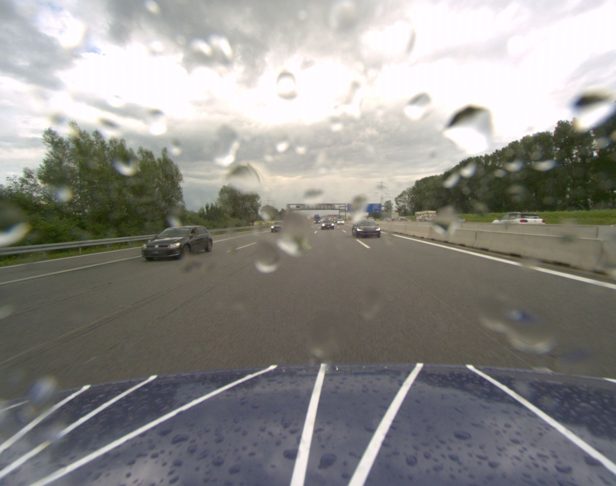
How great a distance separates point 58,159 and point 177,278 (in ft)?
65.5

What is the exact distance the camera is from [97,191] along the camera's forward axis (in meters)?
21.5

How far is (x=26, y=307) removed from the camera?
6.61m

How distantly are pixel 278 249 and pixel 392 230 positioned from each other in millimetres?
17014

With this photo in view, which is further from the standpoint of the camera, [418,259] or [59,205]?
[59,205]

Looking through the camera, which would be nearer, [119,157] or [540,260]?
[540,260]

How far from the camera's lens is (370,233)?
79.5 ft

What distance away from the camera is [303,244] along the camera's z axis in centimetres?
1898

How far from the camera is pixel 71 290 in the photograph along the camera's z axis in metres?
8.03

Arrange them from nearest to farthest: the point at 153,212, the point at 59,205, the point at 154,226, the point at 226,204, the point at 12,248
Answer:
1. the point at 12,248
2. the point at 59,205
3. the point at 154,226
4. the point at 153,212
5. the point at 226,204

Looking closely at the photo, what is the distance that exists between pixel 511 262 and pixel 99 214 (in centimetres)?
2648

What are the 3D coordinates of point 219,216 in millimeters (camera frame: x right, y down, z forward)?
(-13154, -4218, 43896)

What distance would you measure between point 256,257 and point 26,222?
14.0 meters

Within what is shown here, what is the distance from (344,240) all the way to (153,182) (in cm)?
1842

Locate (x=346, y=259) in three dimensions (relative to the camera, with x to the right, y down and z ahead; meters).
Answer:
(1.65, 0.64, 11.62)

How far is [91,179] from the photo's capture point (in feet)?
68.8

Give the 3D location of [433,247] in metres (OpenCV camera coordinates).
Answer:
(6.63, 0.21, 14.52)

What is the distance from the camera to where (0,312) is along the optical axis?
6.29 meters

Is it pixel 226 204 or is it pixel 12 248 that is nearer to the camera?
pixel 12 248

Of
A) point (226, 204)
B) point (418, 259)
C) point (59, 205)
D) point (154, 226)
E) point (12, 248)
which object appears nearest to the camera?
point (418, 259)

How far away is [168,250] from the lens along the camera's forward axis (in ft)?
40.4

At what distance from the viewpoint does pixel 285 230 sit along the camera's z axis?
127 ft

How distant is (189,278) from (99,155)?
60.9 ft
